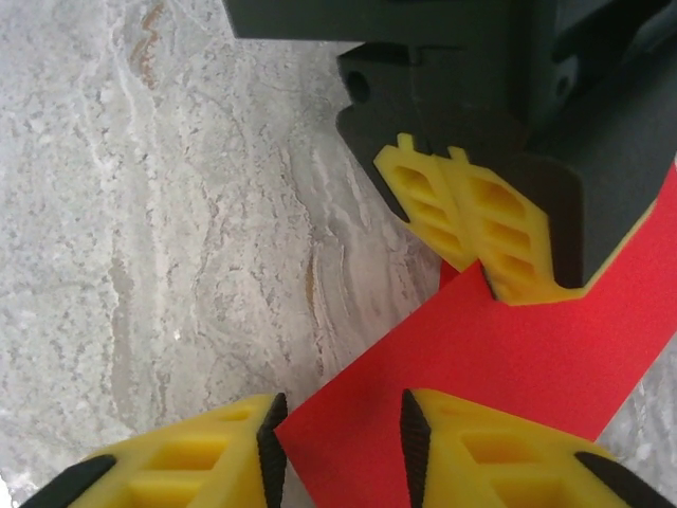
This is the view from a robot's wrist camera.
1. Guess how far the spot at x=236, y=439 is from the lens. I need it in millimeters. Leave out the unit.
69
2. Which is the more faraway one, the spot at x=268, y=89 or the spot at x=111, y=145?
spot at x=268, y=89
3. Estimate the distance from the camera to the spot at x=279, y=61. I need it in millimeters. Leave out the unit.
152
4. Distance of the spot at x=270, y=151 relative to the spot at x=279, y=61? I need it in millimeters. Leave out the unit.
37
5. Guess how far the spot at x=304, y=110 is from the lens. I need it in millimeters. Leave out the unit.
151
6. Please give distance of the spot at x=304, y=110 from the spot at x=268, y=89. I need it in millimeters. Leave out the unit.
15
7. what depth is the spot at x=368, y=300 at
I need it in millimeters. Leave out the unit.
142
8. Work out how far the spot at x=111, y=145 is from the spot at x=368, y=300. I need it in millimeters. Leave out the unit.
96
